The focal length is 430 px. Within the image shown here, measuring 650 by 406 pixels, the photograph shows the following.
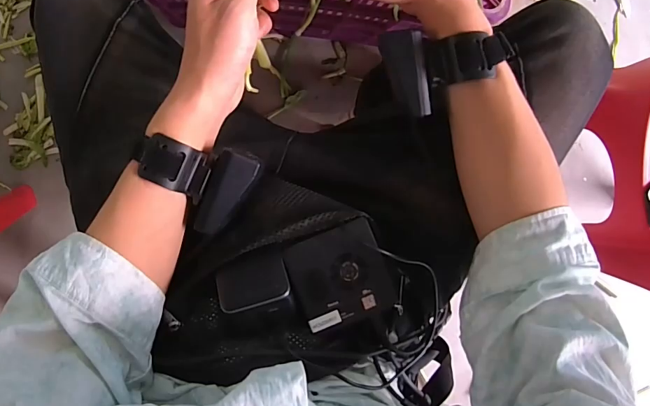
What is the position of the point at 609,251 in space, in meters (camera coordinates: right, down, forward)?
(0.514, 0.083, 0.643)

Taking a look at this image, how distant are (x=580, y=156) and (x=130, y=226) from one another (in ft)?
3.658

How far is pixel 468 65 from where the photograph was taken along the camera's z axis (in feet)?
0.982

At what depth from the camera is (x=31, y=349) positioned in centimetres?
24.9

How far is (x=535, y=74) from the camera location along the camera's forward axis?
359 millimetres

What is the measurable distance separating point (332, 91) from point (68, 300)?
29.87 inches

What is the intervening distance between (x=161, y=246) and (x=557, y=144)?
37.1 cm

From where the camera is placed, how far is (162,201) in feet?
1.024

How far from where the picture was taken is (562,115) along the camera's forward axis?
0.359 metres

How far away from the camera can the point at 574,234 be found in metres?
0.304

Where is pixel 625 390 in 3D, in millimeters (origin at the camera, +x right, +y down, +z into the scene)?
(214, 125, 222)

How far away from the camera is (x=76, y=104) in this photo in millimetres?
362

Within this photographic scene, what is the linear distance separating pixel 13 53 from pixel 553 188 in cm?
112.2

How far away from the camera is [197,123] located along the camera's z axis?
0.305m

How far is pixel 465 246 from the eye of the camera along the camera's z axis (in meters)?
0.369

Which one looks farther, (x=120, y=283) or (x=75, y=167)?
(x=75, y=167)

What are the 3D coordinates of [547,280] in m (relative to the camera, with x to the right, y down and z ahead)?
(0.163, 0.055, 0.280)

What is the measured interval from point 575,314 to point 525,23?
0.280 metres

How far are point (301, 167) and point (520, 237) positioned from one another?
0.198 m

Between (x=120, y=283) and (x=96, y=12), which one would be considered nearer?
(x=120, y=283)
